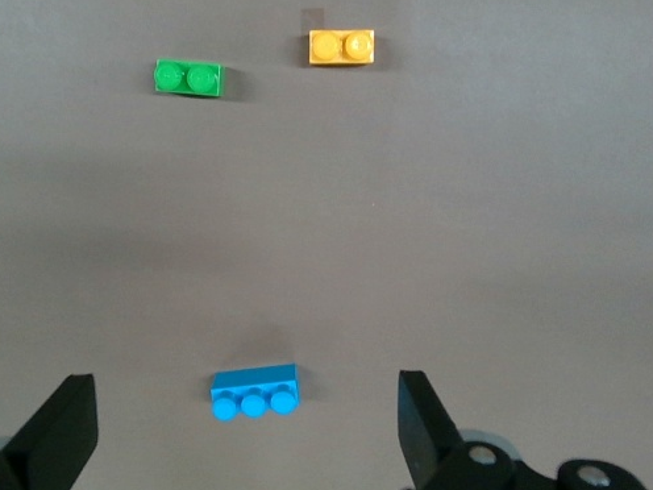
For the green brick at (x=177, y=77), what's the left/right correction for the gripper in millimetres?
90 mm to the left
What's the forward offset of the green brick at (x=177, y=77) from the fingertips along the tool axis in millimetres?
approx. 334 mm
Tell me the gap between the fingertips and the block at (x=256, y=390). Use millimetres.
approx. 422 mm
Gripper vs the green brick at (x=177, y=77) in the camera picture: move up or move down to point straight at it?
up
